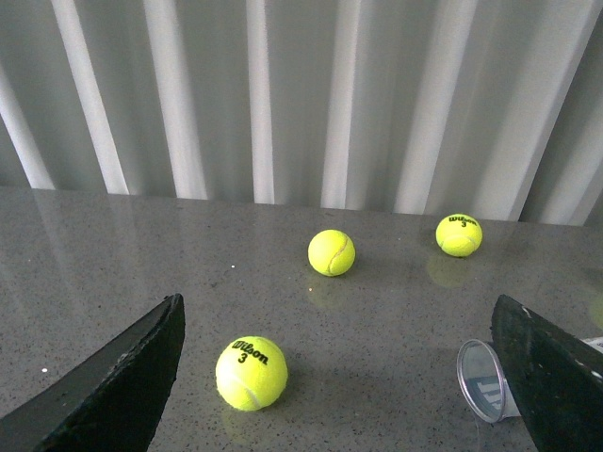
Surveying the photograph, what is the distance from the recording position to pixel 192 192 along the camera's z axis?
73.9 cm

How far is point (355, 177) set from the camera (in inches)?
27.18

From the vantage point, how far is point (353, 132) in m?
0.64

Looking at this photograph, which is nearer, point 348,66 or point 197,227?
point 348,66

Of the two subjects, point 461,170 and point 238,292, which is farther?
point 461,170

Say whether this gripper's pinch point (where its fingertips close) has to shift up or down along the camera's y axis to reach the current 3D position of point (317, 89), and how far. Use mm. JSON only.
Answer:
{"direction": "up", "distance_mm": 256}

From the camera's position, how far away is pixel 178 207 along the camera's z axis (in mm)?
717

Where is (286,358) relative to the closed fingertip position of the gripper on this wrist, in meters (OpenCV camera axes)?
(-0.025, 0.121, 0.319)

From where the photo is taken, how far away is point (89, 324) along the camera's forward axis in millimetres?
450

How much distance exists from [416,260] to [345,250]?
0.479 feet

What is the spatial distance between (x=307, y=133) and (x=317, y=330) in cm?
36.2

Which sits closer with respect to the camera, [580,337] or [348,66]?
[580,337]

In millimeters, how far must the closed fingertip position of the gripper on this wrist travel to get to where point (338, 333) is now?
369

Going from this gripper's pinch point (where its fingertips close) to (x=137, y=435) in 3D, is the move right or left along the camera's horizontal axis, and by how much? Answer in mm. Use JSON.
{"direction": "left", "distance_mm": 43}

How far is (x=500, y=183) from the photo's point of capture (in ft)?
2.25

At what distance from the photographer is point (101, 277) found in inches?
20.74

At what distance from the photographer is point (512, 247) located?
0.65 metres

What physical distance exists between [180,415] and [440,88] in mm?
579

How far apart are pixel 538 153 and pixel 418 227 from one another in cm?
23.5

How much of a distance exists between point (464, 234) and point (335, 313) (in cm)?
24.9

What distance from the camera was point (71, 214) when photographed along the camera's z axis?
2.221ft

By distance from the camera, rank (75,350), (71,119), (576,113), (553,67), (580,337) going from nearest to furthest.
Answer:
1. (75,350)
2. (580,337)
3. (553,67)
4. (576,113)
5. (71,119)

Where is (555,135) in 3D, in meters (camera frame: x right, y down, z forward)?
(0.443, -0.168, 0.649)

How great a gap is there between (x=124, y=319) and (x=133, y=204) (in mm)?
319

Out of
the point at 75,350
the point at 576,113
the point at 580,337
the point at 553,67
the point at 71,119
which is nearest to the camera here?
the point at 75,350

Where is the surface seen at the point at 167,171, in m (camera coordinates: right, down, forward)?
(-0.264, -0.118, 0.740)

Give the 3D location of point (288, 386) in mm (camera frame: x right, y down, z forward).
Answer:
(-13, 161, 390)
